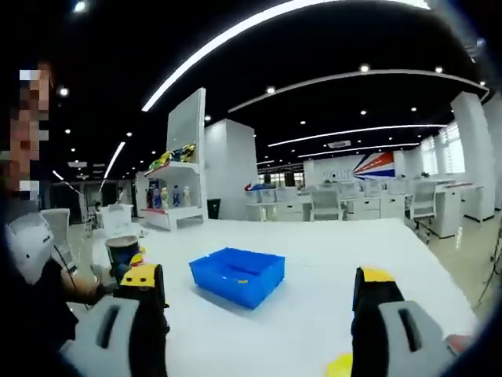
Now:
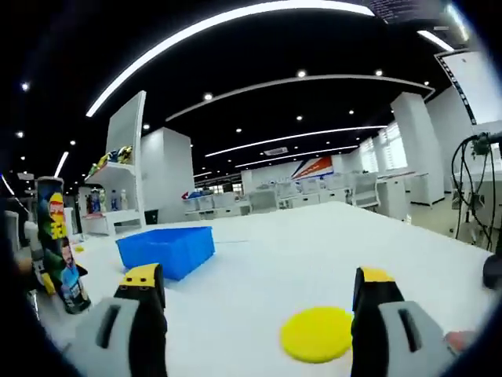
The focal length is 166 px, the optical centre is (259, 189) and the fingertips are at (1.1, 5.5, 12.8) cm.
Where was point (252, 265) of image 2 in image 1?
[316, 298]
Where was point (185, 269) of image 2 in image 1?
[258, 297]
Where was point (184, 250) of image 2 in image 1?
[258, 280]
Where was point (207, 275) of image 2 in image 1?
[276, 303]
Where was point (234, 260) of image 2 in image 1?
[300, 288]
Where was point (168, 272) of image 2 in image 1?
[242, 299]
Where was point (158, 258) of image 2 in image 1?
[233, 285]
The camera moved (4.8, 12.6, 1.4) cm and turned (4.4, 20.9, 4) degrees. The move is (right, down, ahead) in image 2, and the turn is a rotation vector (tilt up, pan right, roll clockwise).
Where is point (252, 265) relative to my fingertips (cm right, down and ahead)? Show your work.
Same point in image 1: (316, 298)
Lens distortion: too large to triangulate
Depth: about 30.6 cm
Right of the camera: about -1.3 cm
Down from the camera: about 15.2 cm
From the fingertips = (right, down, depth) - fingertips = (-1.3, 15.2, 30.6) - (1.1, 5.5, 12.8) = (-2.4, 9.7, 17.8) cm
Between the fingers? no
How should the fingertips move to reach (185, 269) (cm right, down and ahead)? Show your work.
Same point in image 1: (258, 297)
Lens distortion: too large to triangulate
Depth: about 27.1 cm
Right of the camera: about -14.4 cm
Down from the camera: about 15.7 cm
From the fingertips = (right, down, depth) - fingertips = (-14.4, 15.7, 27.1) - (1.1, 5.5, 12.8) = (-15.5, 10.2, 14.3) cm
Between the fingers? no
